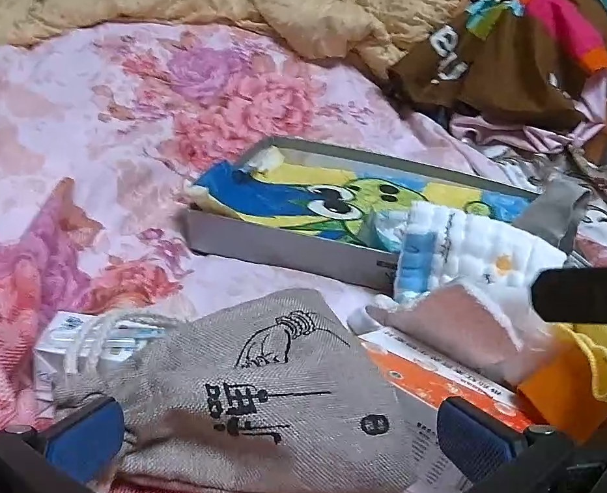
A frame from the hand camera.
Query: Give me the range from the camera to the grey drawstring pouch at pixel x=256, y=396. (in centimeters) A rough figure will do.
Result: 16 centimeters
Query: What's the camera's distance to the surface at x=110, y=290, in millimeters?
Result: 299 millimeters
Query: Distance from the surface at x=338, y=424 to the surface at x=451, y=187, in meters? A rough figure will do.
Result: 0.46 meters
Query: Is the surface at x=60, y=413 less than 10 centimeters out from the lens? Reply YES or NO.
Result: NO
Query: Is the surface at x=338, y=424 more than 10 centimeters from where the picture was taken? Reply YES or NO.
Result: YES
